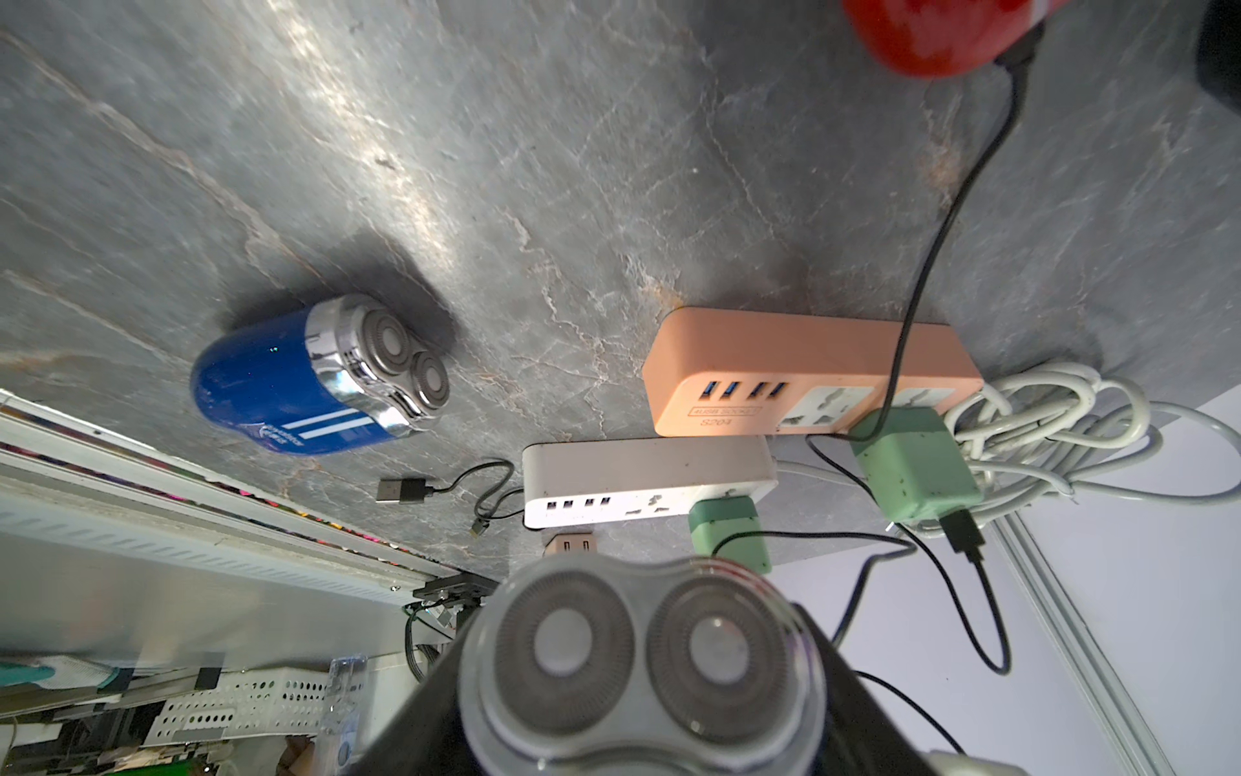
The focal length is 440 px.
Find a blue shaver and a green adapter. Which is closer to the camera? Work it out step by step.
Blue shaver: pixel (320, 381), depth ≈ 13.1 cm
Green adapter: pixel (920, 478), depth ≈ 19.3 cm
Comparison: 13.1 < 19.3
Closer to the camera: blue shaver
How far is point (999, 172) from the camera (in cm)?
15.0
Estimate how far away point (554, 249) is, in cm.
14.7
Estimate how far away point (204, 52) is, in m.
0.09
